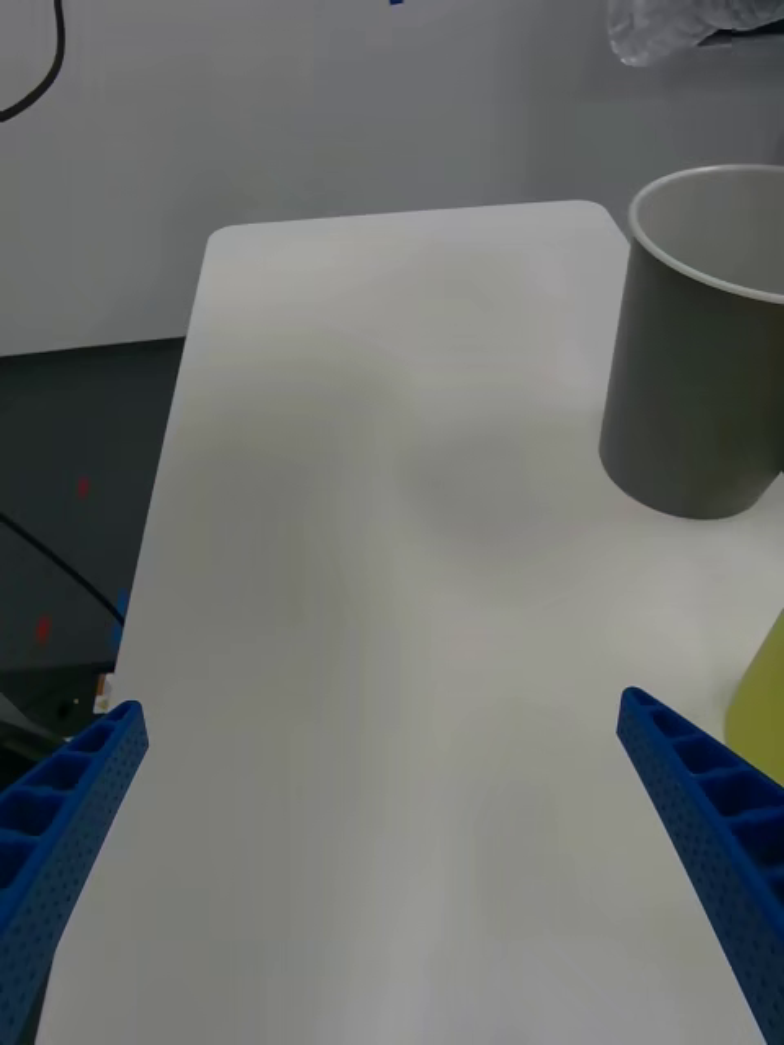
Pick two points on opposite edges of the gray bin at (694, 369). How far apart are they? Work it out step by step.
Physical size ~ 27.9 cm
Opposite edges: (691, 168), (691, 518)
Size in the image = 518 - 168 = 350 px
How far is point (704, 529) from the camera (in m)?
0.56
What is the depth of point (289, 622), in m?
0.48
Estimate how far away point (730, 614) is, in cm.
50.2
